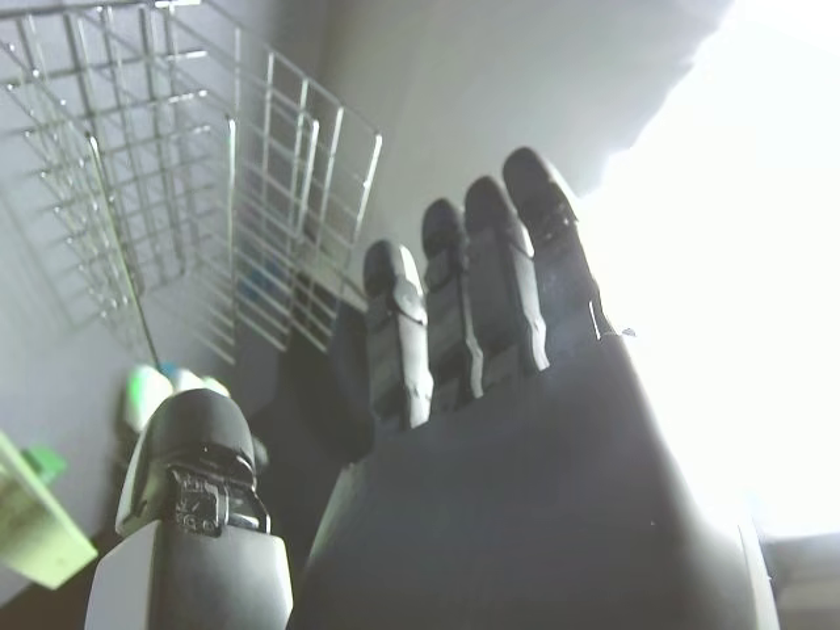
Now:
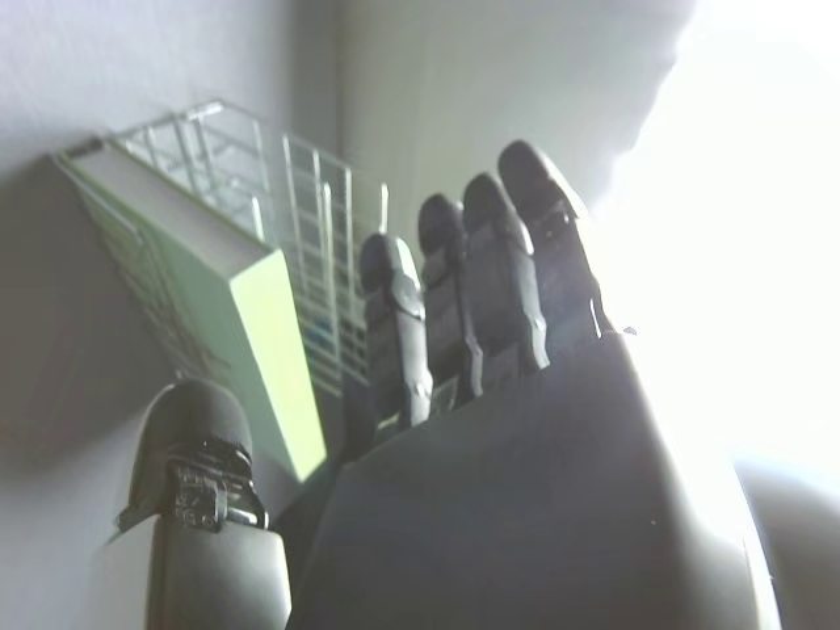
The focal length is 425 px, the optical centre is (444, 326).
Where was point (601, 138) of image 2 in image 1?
[603, 130]
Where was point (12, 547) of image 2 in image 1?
out of view
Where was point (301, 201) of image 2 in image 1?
[275, 130]
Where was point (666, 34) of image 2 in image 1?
[690, 38]
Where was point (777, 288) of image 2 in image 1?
[729, 309]
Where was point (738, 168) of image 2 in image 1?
[723, 189]
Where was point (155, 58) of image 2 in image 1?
out of view
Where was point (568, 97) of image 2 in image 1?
[580, 80]
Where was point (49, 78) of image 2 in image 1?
out of view
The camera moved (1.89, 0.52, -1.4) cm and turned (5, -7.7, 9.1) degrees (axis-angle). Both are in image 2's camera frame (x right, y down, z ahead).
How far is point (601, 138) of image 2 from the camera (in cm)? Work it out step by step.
Same point in image 1: (603, 130)
Lens distortion: small
Corrected for the turn = (603, 130) rotated by (-5, 7.7, -9.1) degrees = (632, 137)
Disparity in x = 632 - 601 = 31 px
Pixels from centre = 632 - 444 = 188 px
Depth = (focal length * move right - pixels from centre * move ahead) / disparity = (425 * 1.89 - 188 * (-1.4)) / 31 = (803.25 - (-263.2)) / 31 = 1066.45 / 31 = 34.4 cm
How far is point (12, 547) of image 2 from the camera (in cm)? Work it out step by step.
Same point in image 1: out of view, so can't triangulate
Depth ~ 33.3 cm
